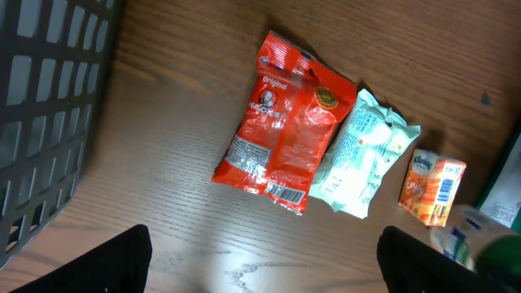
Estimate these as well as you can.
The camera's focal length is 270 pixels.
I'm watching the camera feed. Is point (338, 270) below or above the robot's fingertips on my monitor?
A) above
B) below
B)
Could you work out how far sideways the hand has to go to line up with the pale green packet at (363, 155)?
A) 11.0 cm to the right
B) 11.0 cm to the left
A)
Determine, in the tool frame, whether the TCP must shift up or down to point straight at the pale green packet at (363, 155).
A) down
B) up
A)
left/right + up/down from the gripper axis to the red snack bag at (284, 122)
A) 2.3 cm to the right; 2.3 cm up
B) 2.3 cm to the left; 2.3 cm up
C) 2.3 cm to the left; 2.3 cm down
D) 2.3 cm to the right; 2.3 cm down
D)
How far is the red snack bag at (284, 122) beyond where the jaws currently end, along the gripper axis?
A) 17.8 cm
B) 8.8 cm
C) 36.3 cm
A)
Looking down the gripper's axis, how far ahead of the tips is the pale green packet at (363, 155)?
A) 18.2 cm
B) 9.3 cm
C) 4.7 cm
A)
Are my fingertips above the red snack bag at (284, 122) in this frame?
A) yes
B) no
B)
